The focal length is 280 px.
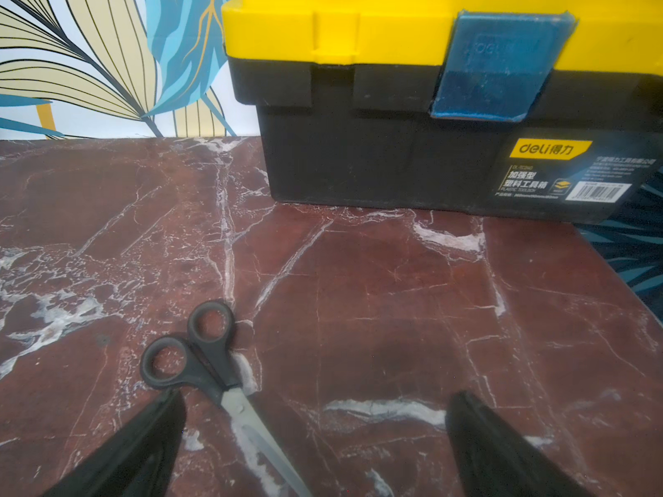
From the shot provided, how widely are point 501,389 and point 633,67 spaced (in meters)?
0.201

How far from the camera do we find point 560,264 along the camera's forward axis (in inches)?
10.17

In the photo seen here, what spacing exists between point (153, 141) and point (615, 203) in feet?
1.697

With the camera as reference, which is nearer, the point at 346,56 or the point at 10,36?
the point at 346,56

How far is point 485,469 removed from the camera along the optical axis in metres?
0.083

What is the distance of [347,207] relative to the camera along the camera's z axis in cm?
29.3

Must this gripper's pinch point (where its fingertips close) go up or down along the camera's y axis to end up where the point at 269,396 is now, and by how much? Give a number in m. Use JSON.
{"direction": "down", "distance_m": 0.038}

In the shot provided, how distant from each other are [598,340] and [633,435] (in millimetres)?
57

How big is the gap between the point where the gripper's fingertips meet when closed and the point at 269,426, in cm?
9.1

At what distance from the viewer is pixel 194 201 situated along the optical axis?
0.953 feet

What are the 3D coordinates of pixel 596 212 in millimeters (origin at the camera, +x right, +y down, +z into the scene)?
(242, -31, 274)

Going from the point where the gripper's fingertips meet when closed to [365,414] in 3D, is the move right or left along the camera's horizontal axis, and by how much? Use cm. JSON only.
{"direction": "right", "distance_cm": 2.6}

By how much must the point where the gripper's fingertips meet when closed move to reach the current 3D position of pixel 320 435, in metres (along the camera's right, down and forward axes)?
(-0.001, 0.052, 0.069)

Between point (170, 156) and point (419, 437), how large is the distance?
376 mm

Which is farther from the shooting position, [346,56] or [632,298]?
[632,298]

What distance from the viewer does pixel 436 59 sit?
0.180m

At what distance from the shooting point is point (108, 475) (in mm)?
60

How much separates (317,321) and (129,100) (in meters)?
0.400

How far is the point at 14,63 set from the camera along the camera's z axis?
1.069 feet

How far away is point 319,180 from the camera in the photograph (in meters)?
0.266

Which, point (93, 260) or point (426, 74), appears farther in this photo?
point (93, 260)

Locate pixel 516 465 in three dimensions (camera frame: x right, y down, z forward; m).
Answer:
(0.042, 0.047, 0.068)

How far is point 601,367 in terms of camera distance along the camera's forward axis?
0.202 m

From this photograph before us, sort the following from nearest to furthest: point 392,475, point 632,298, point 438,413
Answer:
point 392,475, point 438,413, point 632,298

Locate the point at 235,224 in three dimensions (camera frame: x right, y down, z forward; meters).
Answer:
(-0.096, -0.022, 0.271)

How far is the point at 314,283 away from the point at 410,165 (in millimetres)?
127

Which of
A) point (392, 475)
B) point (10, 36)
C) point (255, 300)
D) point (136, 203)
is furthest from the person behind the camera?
point (10, 36)
